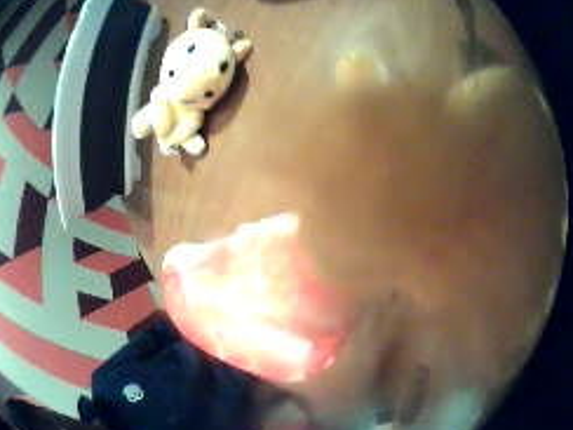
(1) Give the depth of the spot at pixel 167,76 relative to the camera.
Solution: Looks like 8.3 cm.
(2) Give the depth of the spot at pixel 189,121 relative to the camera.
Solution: Looks like 11.5 cm.
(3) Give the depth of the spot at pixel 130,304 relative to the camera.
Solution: Looks like 87.7 cm.
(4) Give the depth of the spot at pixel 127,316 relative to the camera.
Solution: Looks like 80.4 cm.
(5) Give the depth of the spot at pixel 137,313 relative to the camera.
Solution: Looks like 86.0 cm.
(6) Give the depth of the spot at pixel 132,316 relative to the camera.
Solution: Looks like 82.5 cm.
